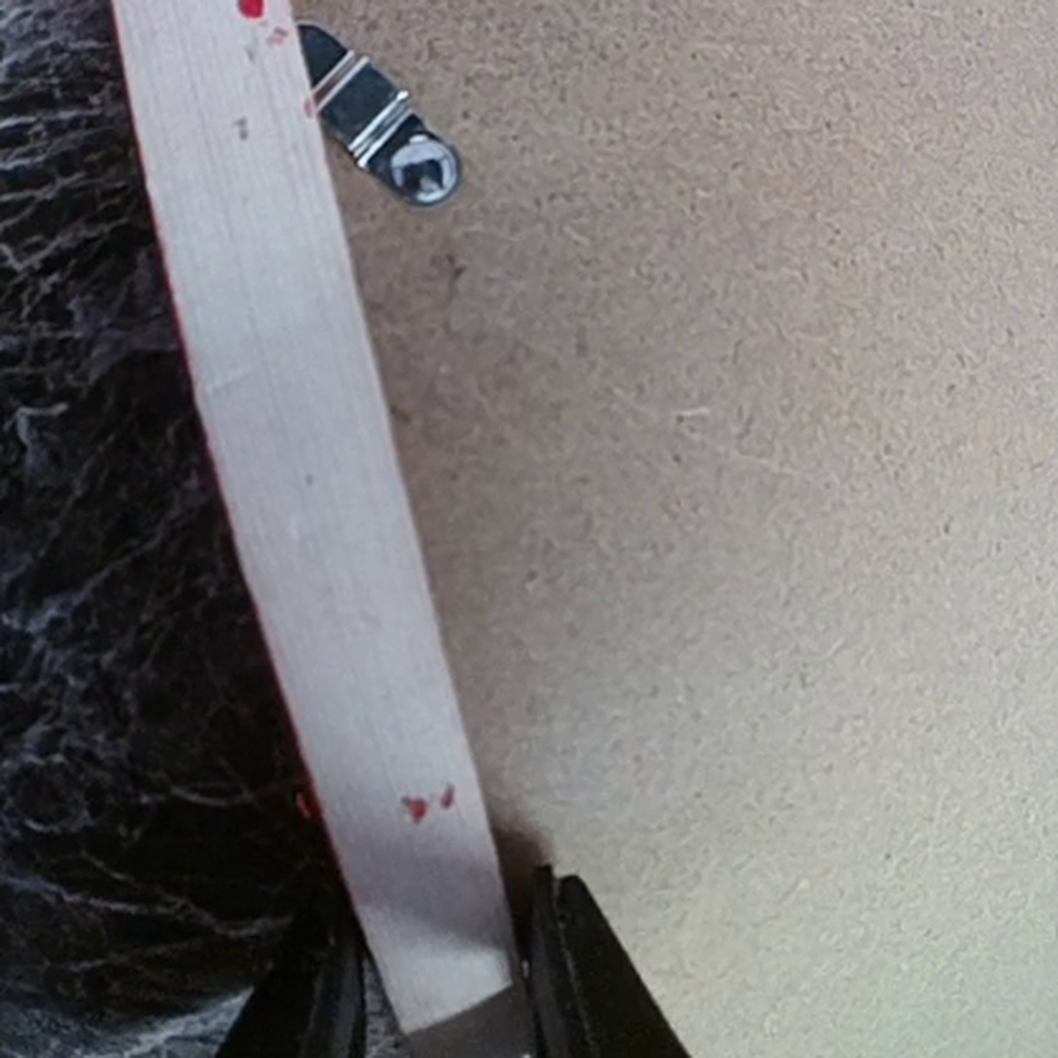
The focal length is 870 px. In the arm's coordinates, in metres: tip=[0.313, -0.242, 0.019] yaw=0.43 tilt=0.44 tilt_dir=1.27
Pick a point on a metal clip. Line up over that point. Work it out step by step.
Metal clip: at (365, 112)
Spot straight below the gripper: (446, 918)
Offset right in the image ≈ -0.006 m
Offset up in the image ≈ 0.090 m
Image right, in the arm's axes = (cos(yaw), sin(yaw)) = (cos(0.43), sin(0.43)) = (0.909, 0.417)
Image up, in the arm's axes = (-sin(yaw), cos(yaw)) = (-0.417, 0.909)
Move = offset right · image right + offset up · image up = -0.006 · (0.909, 0.417) + 0.090 · (-0.417, 0.909) = (-0.043, 0.079) m
Target = tip + move = (0.313, -0.242) + (-0.043, 0.079) = (0.270, -0.163) m
Length of the move = √((-0.043)² + 0.079²) = 0.090 m
Lined up before the move (within 0.02 m)? 0.090 ≥ 0.02, so no
